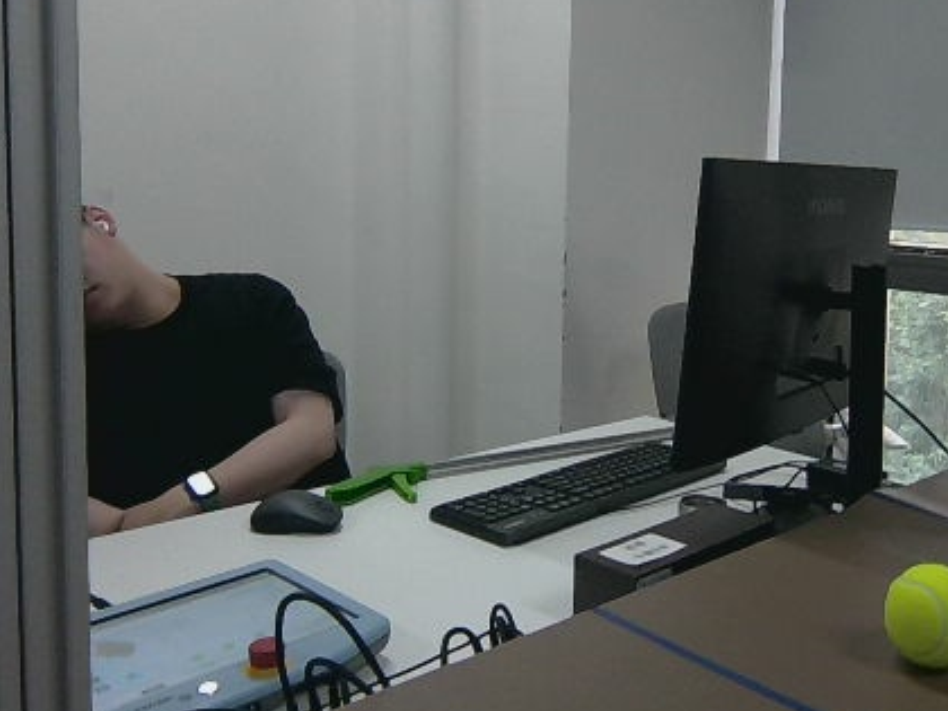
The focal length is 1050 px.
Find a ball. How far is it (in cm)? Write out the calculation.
Position in the image: (933, 603)
Edges: (934, 563), (934, 666)
Span in the image = 666 − 563 = 103 px
True span ≈ 7.2 cm
Distance from the camera = focal length × true span ÷ span in the image = 1050 × 7.2 ÷ 103 = 73.4 cm
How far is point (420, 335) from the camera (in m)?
2.675
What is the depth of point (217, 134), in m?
2.458
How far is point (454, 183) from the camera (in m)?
2.665
